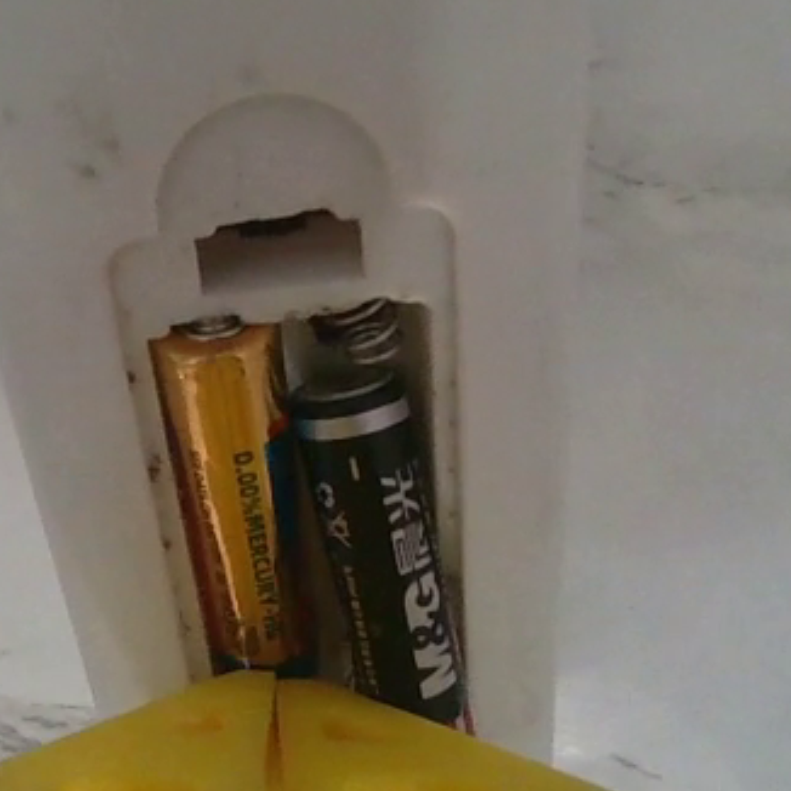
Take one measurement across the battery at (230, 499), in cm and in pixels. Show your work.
Real span ≈ 1.0 cm
Endpoints: (180, 506), (295, 491)
Apparent span = sqrt((295 - 180)^2 + (506 - 491)^2) = 116 px
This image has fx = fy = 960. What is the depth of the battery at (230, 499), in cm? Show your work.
Distance = focal length * real span / apparent span = 960 * 1.0 / 116 = 8.3 cm
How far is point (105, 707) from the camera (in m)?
0.101
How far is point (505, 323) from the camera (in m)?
0.079
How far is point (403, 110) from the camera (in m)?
0.069
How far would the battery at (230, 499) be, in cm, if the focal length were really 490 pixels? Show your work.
Distance = focal length * real span / apparent span = 490 * 1.0 / 116 = 4.2 cm
